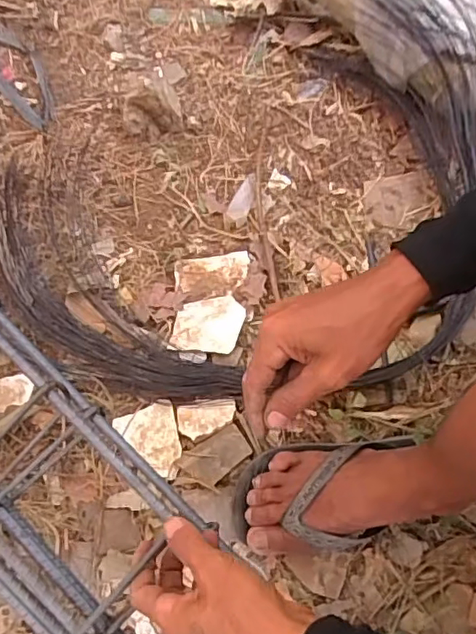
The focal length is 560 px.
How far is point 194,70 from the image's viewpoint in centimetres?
73.7

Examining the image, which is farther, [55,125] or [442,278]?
[55,125]

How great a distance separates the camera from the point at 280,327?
1.350 feet

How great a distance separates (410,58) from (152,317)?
0.40 meters

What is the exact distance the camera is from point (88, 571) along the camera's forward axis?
547 mm

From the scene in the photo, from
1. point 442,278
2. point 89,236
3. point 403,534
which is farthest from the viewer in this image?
point 89,236

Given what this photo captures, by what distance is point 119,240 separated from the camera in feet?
2.20

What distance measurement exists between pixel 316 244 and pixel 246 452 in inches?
10.25

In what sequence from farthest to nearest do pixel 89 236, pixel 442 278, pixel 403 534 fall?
pixel 89 236
pixel 403 534
pixel 442 278

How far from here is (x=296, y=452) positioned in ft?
1.97

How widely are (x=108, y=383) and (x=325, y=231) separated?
31.3 centimetres

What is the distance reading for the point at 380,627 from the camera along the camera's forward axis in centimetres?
56.0

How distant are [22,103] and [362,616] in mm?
710

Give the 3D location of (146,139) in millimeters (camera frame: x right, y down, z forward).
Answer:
(-115, -206, 692)

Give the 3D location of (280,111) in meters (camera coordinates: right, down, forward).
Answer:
(0.047, -0.245, 0.729)

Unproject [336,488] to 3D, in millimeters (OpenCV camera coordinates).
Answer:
(96, 176, 554)

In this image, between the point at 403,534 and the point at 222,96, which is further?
the point at 222,96

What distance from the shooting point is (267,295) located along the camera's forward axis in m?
0.67

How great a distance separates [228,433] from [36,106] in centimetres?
46.3

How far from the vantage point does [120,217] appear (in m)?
0.68

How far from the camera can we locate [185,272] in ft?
2.20

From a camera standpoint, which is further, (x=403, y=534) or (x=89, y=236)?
(x=89, y=236)

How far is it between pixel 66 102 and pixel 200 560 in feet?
1.89
